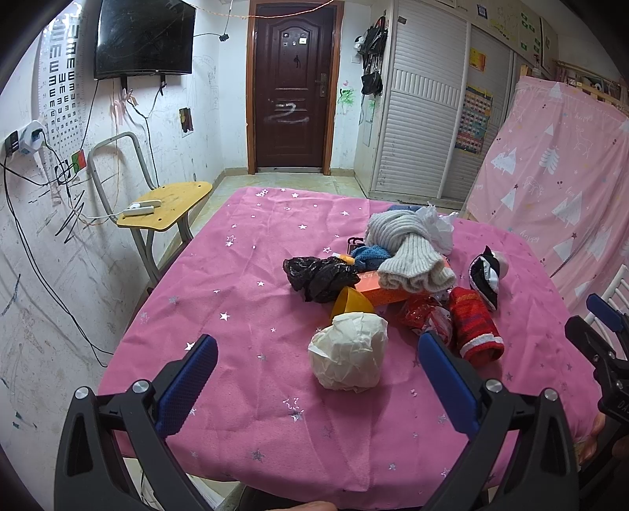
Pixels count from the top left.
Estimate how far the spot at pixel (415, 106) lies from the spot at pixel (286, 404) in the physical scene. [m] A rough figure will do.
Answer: 2.17 meters
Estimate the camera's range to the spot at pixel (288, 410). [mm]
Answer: 144 millimeters
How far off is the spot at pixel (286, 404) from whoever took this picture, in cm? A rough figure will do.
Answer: 15 centimeters
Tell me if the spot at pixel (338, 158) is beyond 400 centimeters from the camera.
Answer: no
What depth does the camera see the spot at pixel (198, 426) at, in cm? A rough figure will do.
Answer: 12 centimeters
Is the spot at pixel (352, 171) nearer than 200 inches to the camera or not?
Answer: yes
